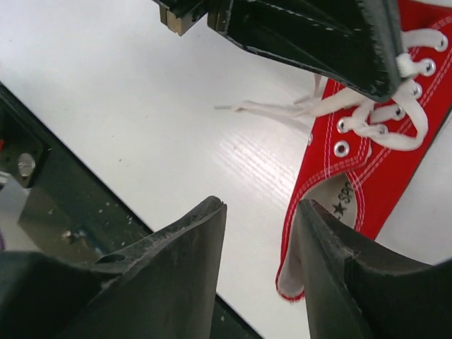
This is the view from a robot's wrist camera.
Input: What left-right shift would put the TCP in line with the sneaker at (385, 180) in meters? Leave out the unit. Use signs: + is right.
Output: 0.078
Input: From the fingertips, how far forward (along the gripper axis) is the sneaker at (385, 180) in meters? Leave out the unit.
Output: 0.034
